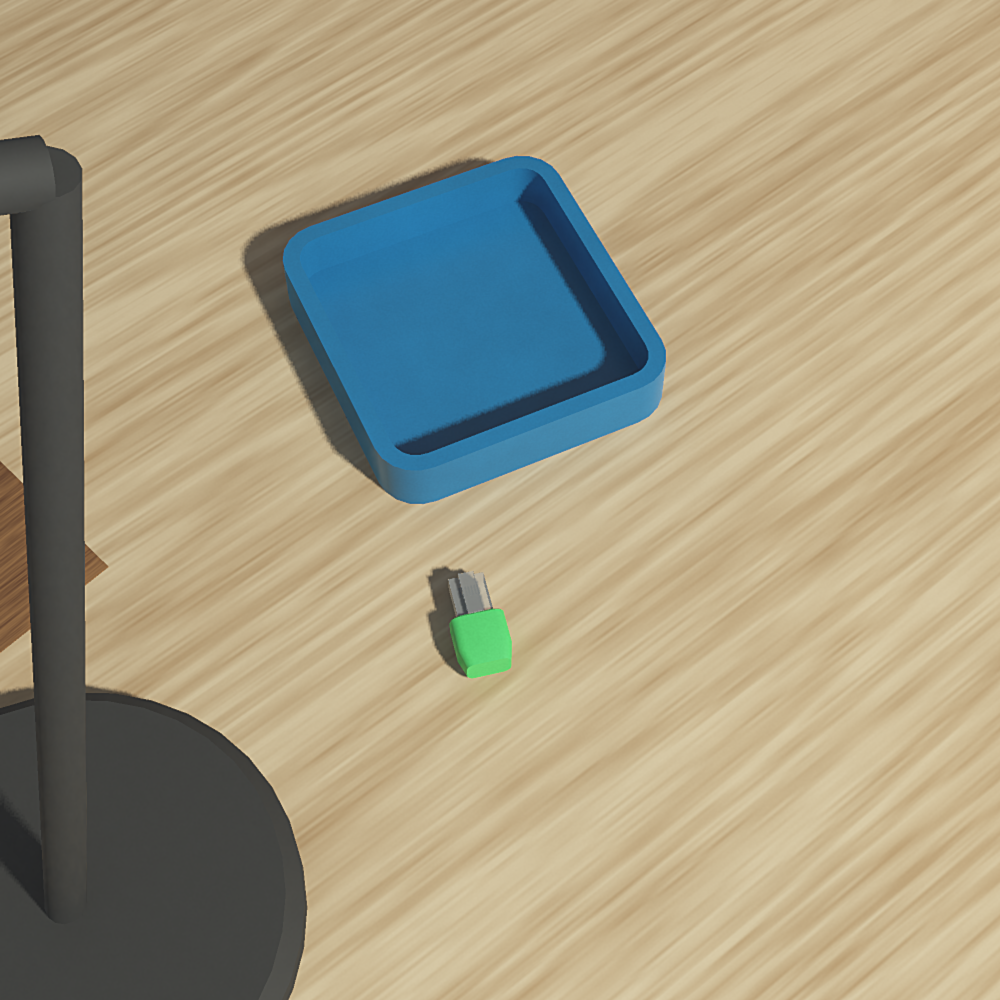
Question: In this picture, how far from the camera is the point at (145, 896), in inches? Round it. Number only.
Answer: 21

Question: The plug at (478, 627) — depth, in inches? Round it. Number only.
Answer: 23

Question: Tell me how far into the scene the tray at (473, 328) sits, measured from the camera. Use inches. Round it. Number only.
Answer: 26

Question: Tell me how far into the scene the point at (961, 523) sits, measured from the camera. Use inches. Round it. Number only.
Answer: 25

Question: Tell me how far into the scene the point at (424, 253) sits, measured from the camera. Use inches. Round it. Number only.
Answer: 27

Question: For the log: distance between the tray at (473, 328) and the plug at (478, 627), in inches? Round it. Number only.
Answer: 5

